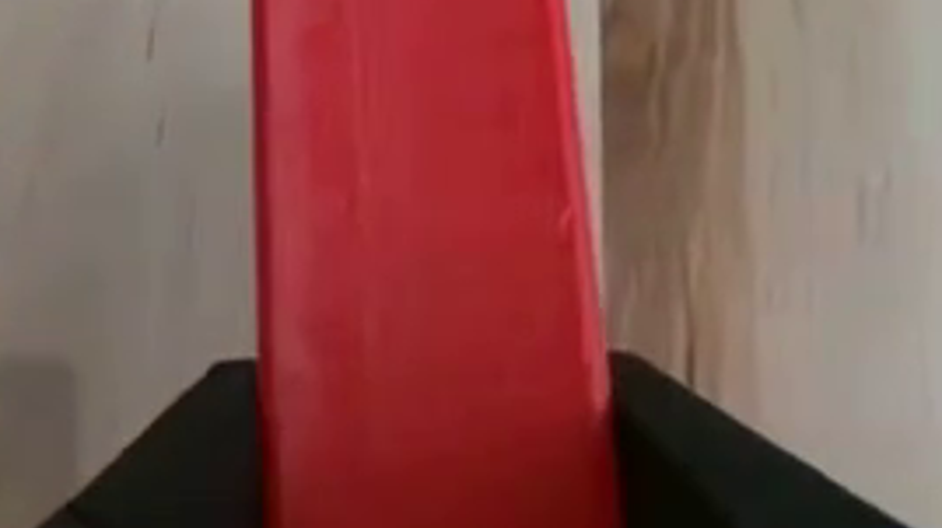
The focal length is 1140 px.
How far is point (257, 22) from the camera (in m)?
0.106
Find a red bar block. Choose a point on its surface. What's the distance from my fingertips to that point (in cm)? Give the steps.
Where the fingertips would meet: pixel (423, 405), depth: about 10.9 cm
Red bar block: pixel (435, 368), depth: about 9.5 cm
Ahead = object depth - fingertip depth = 9.5 - 10.9 = -1.4 cm
Right of the fingertips: about 0.0 cm
Down from the fingertips: about -0.5 cm
Straight-line distance = sqrt(ahead^2 + right^2 + down^2) = sqrt((-1.4)^2 + 0.0^2 + (-0.5)^2) = 1.5 cm
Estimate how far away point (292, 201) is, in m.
0.100
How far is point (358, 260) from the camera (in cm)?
9.8
